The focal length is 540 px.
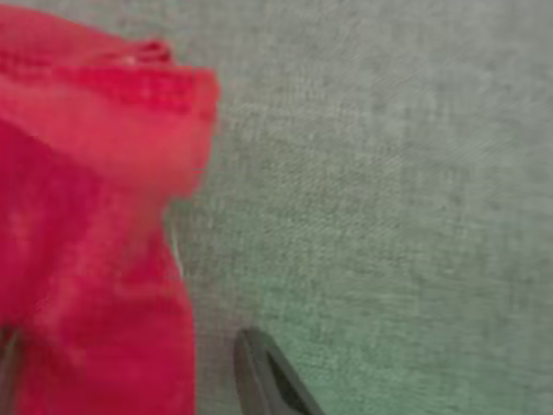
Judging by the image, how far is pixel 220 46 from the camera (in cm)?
13.8

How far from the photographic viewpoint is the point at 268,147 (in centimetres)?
13.5

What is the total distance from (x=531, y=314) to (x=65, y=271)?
0.105m

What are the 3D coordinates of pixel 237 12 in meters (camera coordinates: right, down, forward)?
(-0.010, -0.049, 0.141)

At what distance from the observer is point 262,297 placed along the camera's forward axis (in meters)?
0.125

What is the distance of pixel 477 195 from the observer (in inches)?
5.63

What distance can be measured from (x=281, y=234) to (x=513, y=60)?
72 mm

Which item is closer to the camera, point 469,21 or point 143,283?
point 143,283

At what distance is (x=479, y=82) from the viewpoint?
150 millimetres

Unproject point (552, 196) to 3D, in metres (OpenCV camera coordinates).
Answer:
(0.062, -0.002, 0.147)

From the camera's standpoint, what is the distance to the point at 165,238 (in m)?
0.120

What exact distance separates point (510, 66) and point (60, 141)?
0.362 ft

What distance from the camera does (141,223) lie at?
11.6 centimetres

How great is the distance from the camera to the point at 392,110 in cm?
14.4

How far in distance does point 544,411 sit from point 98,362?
0.323ft

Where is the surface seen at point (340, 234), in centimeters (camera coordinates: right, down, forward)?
(1.4, 0.7, 13.3)

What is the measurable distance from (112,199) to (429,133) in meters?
0.077

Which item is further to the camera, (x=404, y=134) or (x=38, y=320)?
(x=404, y=134)

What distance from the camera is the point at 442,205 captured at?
141 mm

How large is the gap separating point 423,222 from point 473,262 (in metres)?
0.014
